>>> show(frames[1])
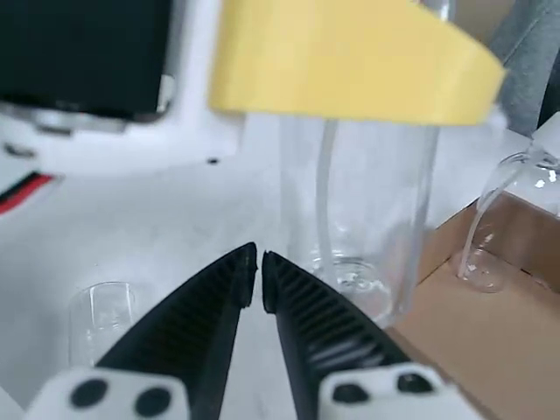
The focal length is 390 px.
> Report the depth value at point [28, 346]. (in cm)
23.4 cm
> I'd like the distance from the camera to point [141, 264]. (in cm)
29.2 cm
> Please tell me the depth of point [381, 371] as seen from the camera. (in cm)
8.0 cm
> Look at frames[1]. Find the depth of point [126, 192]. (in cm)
35.7 cm
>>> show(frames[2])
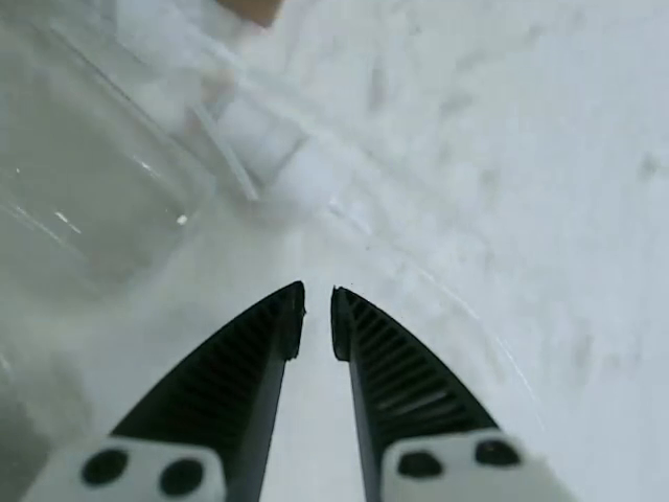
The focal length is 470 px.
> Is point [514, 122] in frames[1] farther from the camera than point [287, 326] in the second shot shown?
Yes
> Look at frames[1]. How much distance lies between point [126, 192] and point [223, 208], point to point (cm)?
9.1 cm
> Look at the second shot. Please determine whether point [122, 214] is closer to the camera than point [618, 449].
Yes
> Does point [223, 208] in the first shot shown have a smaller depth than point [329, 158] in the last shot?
No
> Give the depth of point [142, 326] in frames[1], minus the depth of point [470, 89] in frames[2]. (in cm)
-8.3 cm
